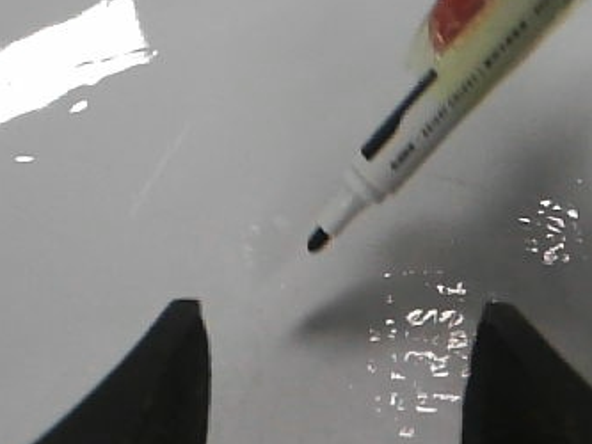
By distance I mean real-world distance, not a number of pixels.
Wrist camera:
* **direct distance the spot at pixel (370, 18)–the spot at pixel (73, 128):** 11.9 cm.
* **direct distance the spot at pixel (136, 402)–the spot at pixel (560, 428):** 4.0 cm.
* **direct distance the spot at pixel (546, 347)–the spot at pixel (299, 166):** 18.4 cm.
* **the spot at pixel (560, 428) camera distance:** 8.4 cm.
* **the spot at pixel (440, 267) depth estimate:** 28.4 cm.
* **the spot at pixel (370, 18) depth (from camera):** 31.5 cm.
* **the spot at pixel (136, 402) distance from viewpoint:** 8.8 cm.
